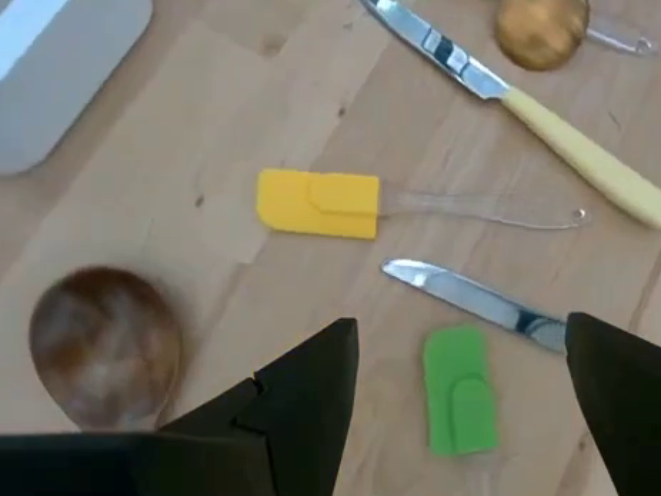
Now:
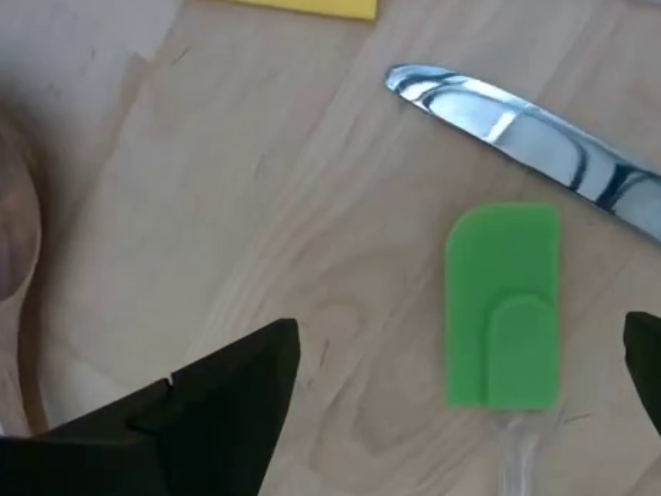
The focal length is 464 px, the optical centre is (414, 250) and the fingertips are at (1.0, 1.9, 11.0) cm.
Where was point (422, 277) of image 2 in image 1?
[410, 377]
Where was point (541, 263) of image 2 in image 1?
[476, 361]
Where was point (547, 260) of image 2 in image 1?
[479, 359]
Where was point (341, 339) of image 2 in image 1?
[363, 424]
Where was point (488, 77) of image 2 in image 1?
[436, 263]
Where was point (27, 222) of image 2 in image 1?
[167, 365]
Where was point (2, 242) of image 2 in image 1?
[146, 379]
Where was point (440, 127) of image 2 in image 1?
[412, 290]
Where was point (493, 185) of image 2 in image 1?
[444, 320]
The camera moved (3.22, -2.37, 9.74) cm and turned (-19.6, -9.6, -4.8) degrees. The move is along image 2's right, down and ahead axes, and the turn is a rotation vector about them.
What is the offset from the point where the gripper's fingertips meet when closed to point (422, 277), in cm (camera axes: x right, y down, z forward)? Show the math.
Match in image 1: (410, 377)
Lens distortion: small
With the camera's turn undone = (410, 377) rotated by (19.6, 9.6, 4.8) degrees = (484, 218)
Shift in x = 484 − 422 = 62 px
Pixels from centre = 484 − 414 = 70 px
Depth = (focal length × move right − pixels from centre × move ahead) ÷ shift = (464 × 3.22 − 70 × 9.74) ÷ 62 = (1494.08 − 681.8) ÷ 62 = 812.28 ÷ 62 = 13.1 cm
Right of the camera = (x − centre x) × depth ÷ focal length = (422 − 414) × 13.1 ÷ 464 = 0.2 cm
Down from the camera = (y − centre y) × depth ÷ focal length = (277 − 250) × 13.1 ÷ 464 = 0.8 cm
From the fingertips = (right, down, depth) − fingertips = (0.2, 0.8, 13.1) − (1.0, 1.9, 11.0) = (-0.8, -1.1, 2.1) cm
Between the fingers? no
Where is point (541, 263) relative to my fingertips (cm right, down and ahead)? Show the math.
Match in image 1: (476, 361)
Lens distortion: small
With the camera's turn undone = (476, 361) rotated by (19.6, 9.6, 4.8) degrees = (553, 209)
Shift in y = 209 − 263 = -54 px
Pixels from centre = 209 − 250 = -41 px
Depth = (focal length × move down − pixels from centre × move ahead) ÷ shift = (464 × (-2.37) − (-41) × 9.74) ÷ (-54) = (-1099.68 − (-399.34)) ÷ (-54) = -700.34 ÷ (-54) = 13.0 cm
Right of the camera = (x − centre x) × depth ÷ focal length = (541 − 414) × 13.0 ÷ 464 = 3.6 cm
Down from the camera = (y − centre y) × depth ÷ focal length = (263 − 250) × 13.0 ÷ 464 = 0.4 cm
From the fingertips = (right, down, depth) − fingertips = (3.6, 0.4, 13.0) − (1.0, 1.9, 11.0) = (2.6, -1.5, 2.0) cm
Between the fingers? no
